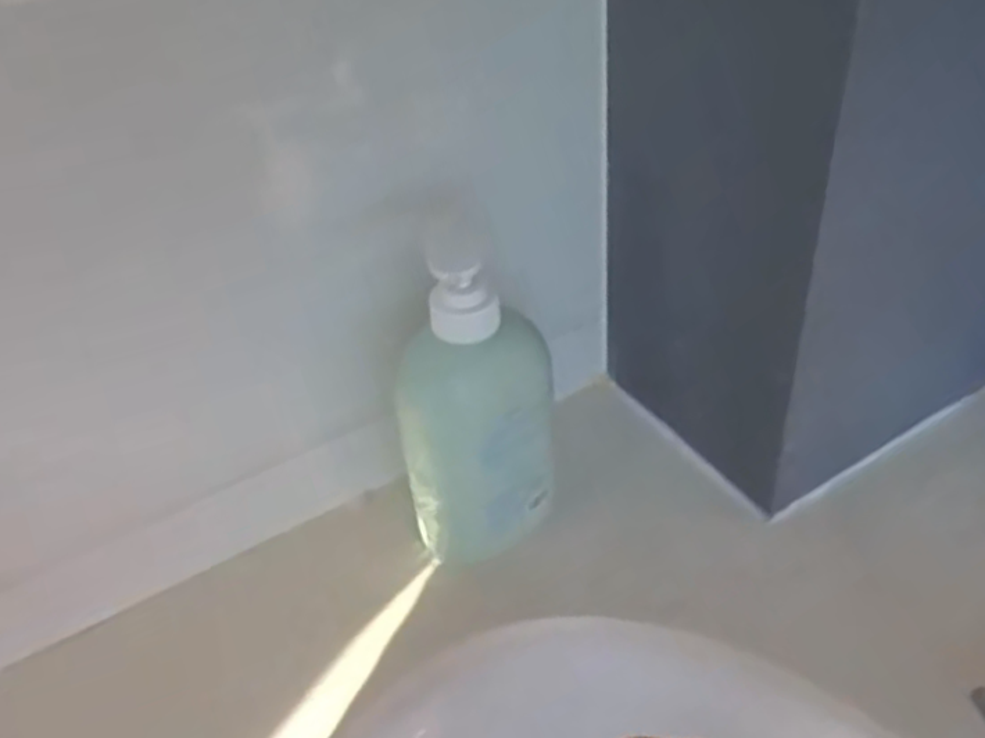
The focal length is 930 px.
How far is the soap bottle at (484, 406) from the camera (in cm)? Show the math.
Edges: (462, 211), (460, 562)
Physical span: about 19.2 cm
Apparent span = sqrt((462 - 460)^2 + (562 - 211)^2) = 351 px
Distance from the camera = focal length * physical span / apparent span = 930 * 19.2 / 351 = 50.9 cm
